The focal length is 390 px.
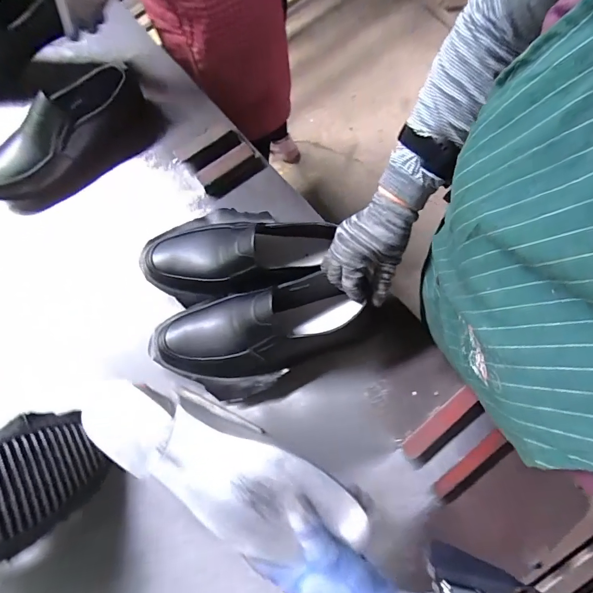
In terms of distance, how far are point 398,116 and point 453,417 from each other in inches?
53.10

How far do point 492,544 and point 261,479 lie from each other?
0.401 meters

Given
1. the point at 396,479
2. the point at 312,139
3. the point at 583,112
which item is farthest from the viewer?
the point at 312,139

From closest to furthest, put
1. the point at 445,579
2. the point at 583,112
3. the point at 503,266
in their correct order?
the point at 583,112 → the point at 503,266 → the point at 445,579

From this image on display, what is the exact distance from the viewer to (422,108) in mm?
400

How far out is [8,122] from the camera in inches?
27.27

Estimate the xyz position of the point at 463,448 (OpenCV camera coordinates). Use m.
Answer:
(0.223, 0.203, 0.522)

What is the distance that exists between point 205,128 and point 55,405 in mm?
482

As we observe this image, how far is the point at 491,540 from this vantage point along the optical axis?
54.8 cm

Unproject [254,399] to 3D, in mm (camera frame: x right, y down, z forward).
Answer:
(-59, 145, 548)

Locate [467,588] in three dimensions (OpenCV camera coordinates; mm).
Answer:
(142, 243, 325)

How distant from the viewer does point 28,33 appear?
0.635 m

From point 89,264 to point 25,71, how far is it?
0.381 metres

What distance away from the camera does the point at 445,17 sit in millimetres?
1645

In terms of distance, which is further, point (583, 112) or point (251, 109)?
point (251, 109)

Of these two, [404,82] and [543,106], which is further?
[404,82]

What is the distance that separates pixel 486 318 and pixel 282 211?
43.9 centimetres

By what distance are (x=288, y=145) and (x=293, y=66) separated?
1.498ft

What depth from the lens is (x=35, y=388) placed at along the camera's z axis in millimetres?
578

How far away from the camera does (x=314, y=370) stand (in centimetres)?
55.9

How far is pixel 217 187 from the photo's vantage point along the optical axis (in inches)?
25.03

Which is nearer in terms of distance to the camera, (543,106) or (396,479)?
(543,106)

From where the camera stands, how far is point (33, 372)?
592 mm
